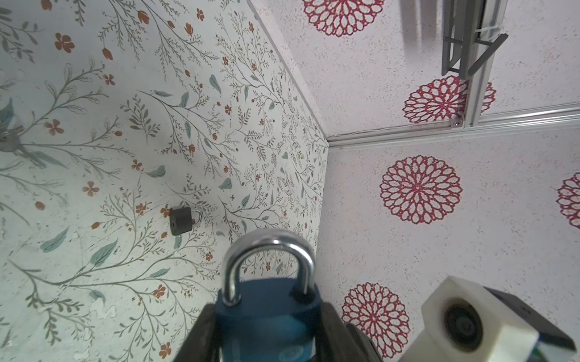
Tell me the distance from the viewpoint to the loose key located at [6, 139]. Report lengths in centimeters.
18.1
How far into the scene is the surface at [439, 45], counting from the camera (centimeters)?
57.7
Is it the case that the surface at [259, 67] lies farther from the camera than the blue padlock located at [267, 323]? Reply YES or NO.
YES
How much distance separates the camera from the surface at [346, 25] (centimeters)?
56.8
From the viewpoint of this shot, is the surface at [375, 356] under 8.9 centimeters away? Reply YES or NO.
NO
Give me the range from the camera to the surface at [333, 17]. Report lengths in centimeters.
55.6
